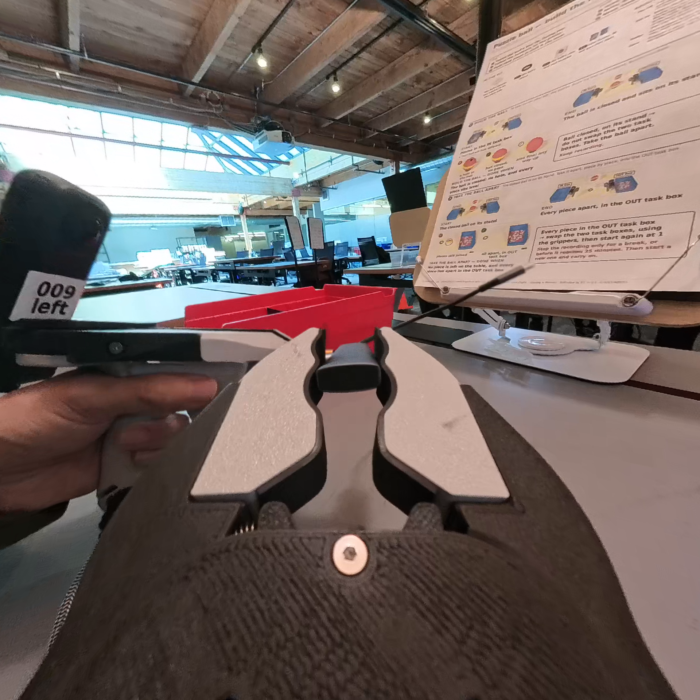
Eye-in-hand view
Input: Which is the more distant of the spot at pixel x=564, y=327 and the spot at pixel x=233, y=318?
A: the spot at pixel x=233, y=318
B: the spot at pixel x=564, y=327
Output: B
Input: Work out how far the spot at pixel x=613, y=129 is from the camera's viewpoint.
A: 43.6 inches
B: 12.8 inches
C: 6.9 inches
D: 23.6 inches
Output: B
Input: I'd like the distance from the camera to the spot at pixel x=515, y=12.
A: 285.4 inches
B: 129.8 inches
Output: B
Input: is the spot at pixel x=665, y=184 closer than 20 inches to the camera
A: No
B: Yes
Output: B
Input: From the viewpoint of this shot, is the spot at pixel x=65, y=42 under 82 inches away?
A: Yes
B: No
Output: B
